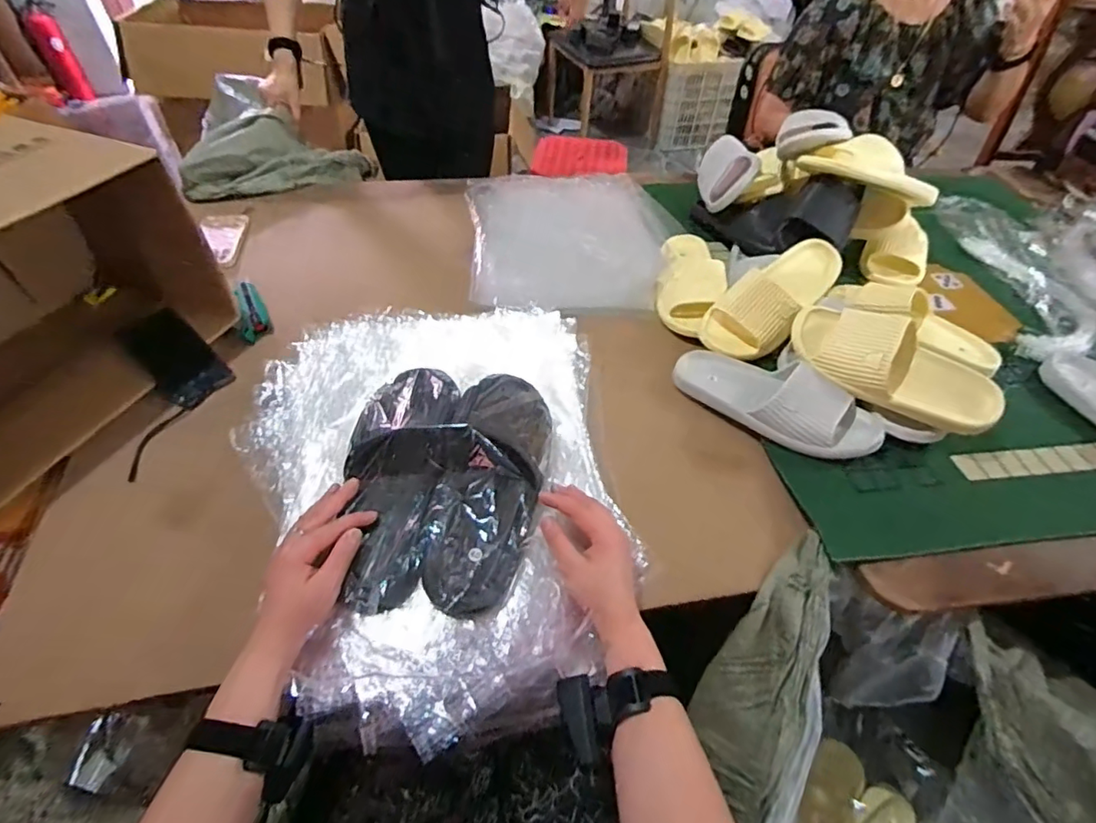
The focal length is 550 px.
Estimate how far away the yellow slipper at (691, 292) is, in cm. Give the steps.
Edges: (691, 234), (691, 338)
Physical size parallel to the image plane ≈ 17.0 cm
Size in pixels = 338 − 234 = 104 px
Depth = focal length × physical size ÷ size in pixels = 550 × 17.0 ÷ 104 = 89.9 cm
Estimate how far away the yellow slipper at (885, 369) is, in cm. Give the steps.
Edges: (793, 321), (1004, 405)
Physical size parallel to the image plane ≈ 29.2 cm
Size in pixels = √((1004 − 793)² + (405 − 321)²) = 227 px
Depth = focal length × physical size ÷ size in pixels = 550 × 29.2 ÷ 227 = 70.7 cm
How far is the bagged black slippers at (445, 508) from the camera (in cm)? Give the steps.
Edges: (445, 373), (446, 615)
Physical size parallel to the image plane ≈ 25.3 cm
Size in pixels = √((446 − 445)² + (615 − 373)²) = 242 px
Depth = focal length × physical size ÷ size in pixels = 550 × 25.3 ÷ 242 = 57.5 cm
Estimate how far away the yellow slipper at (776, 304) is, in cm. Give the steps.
Edges: (821, 239), (720, 353)
Physical size parallel to the image plane ≈ 22.8 cm
Size in pixels = √((821 − 720)² + (353 − 239)²) = 152 px
Depth = focal length × physical size ÷ size in pixels = 550 × 22.8 ÷ 152 = 82.5 cm
